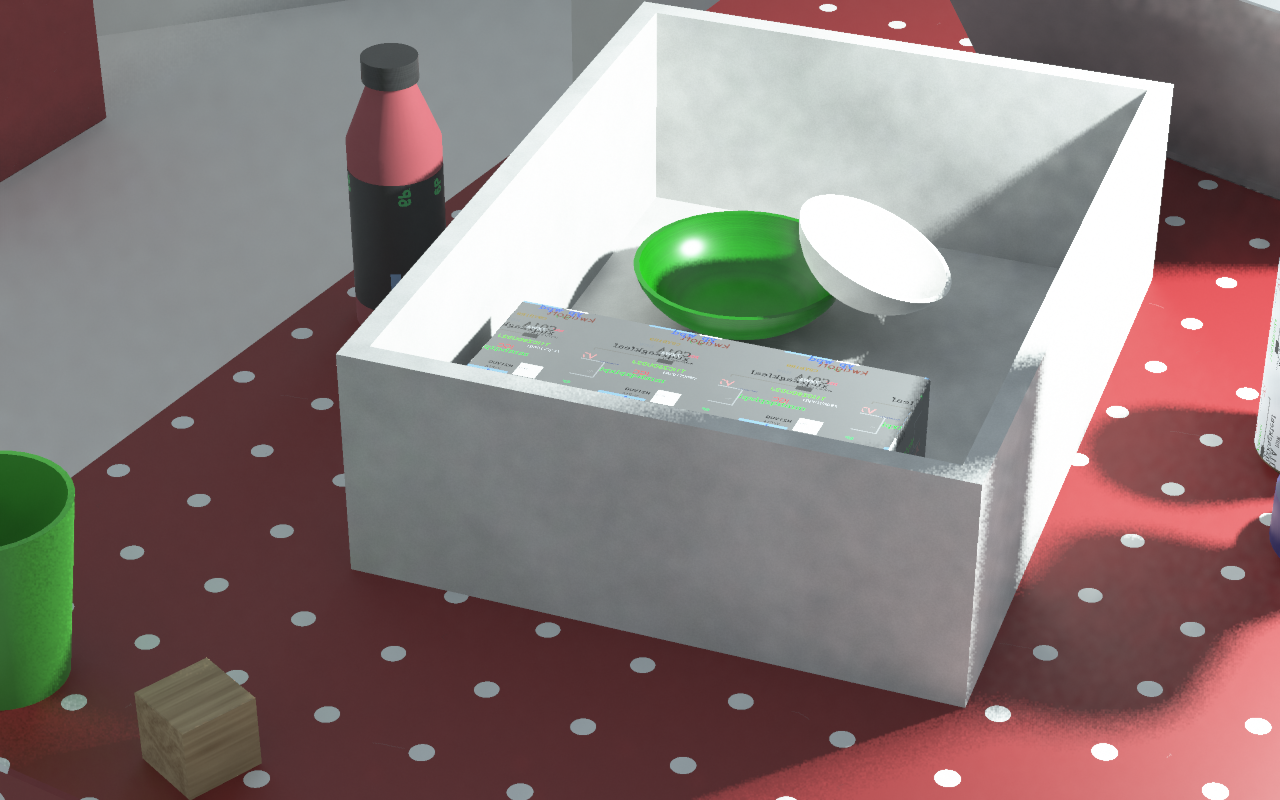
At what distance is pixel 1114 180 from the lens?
4.655ft

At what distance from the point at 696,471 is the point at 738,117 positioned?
40.6 centimetres

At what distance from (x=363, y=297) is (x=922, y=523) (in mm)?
420

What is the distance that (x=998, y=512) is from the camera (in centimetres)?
124.5

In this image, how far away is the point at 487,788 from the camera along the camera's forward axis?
1.214 metres

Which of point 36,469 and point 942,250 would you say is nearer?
point 36,469

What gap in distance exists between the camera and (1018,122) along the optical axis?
154.0 cm

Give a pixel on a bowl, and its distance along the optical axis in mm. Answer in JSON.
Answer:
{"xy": [731, 275], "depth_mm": 1563}

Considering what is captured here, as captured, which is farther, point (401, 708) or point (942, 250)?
point (942, 250)

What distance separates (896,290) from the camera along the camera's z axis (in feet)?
4.953

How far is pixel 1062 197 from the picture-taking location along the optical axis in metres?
1.554

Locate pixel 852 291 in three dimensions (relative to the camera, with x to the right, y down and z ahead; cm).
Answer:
(10.9, -5.6, 145.7)

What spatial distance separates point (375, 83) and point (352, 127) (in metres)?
0.033

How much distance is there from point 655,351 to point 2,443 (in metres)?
1.762

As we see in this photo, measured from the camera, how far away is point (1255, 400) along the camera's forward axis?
146.9 cm

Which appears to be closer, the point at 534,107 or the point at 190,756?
the point at 190,756

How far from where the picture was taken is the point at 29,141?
3.509 metres

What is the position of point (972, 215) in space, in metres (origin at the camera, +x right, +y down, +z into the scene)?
(0.185, -0.103, 1.580)
